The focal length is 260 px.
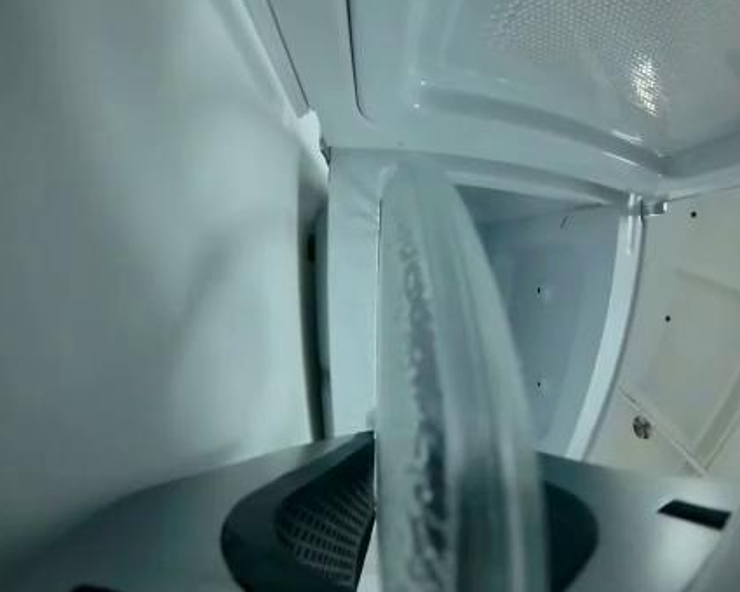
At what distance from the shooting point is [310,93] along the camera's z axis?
8.4 centimetres

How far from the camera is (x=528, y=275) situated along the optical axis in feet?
0.960

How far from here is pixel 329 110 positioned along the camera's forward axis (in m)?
0.095

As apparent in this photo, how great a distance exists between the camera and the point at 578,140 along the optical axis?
8.5 centimetres

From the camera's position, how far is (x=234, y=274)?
98mm

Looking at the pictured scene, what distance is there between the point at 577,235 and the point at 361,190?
0.190 m

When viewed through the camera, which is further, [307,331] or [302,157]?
[307,331]

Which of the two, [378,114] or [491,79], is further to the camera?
[378,114]

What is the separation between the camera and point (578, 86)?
0.062m

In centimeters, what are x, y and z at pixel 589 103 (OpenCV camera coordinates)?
(8.4, -7.9, 6.9)

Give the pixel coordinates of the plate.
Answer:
(444, 498)

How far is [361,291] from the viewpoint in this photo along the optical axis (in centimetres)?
15.3

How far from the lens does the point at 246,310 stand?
0.106 m

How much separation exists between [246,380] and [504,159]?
0.161 metres

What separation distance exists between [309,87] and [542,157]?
0.112 metres

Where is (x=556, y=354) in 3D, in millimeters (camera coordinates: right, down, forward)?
(188, 60, 223)

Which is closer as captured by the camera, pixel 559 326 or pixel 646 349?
pixel 646 349

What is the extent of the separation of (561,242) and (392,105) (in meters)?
0.215
